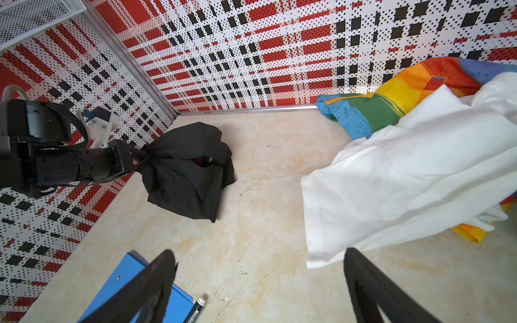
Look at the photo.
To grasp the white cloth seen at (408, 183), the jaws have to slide right.
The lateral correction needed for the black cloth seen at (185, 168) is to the left.
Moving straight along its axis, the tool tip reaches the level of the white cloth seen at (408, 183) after 14.3 cm.
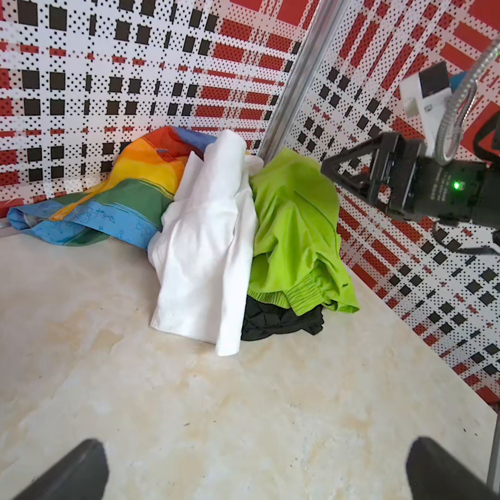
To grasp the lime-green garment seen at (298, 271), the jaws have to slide right.
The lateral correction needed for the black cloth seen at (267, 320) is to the right.
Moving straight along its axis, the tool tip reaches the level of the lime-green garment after 32.3 cm.
